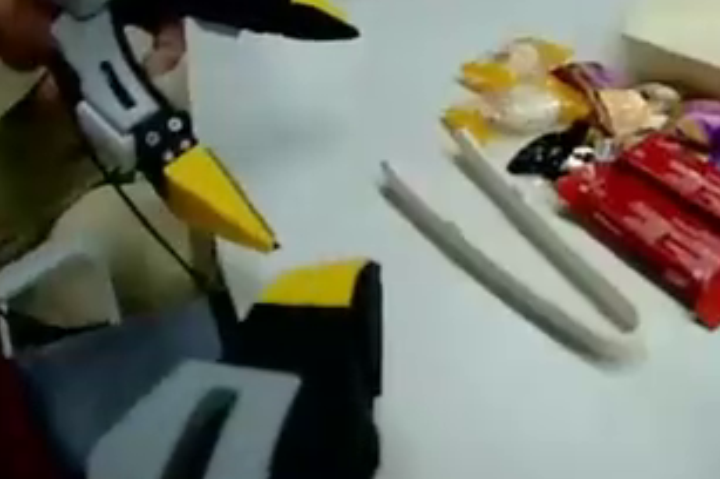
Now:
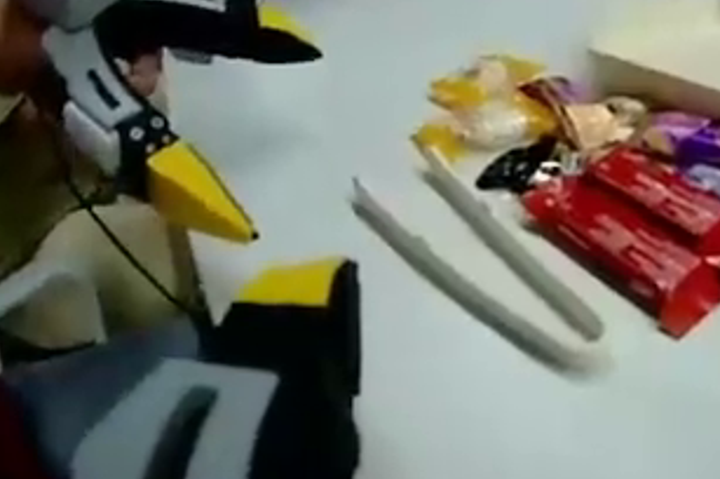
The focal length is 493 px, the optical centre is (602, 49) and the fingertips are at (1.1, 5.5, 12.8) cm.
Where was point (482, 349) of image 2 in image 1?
[514, 339]
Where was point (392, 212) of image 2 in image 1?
[422, 196]
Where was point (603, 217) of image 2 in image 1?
[638, 204]
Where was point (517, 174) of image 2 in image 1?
[549, 160]
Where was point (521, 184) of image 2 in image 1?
[554, 169]
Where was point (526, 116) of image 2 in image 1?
[559, 100]
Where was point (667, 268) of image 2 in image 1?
[703, 258]
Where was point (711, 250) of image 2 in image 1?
out of view
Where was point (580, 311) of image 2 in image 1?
[615, 300]
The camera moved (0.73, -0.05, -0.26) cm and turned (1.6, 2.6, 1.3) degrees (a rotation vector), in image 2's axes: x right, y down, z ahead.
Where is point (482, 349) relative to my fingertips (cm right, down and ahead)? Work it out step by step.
Match in image 1: (514, 339)
Lens distortion: too large to triangulate
Estimated depth ≈ 14.6 cm
Right of the camera ≈ -4.2 cm
Down from the camera ≈ 10.5 cm
From the fingertips = (right, down, depth) - fingertips = (-4.2, 10.5, 14.6) - (1.1, 5.5, 12.8) = (-5.3, 5.0, 1.8) cm
Between the fingers? no
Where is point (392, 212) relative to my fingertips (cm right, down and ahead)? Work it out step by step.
Match in image 1: (422, 196)
Lens distortion: too large to triangulate
Estimated depth ≈ 20.2 cm
Right of the camera ≈ -9.6 cm
Down from the camera ≈ 7.4 cm
From the fingertips = (right, down, depth) - fingertips = (-9.6, 7.4, 20.2) - (1.1, 5.5, 12.8) = (-10.7, 1.9, 7.4) cm
Between the fingers? no
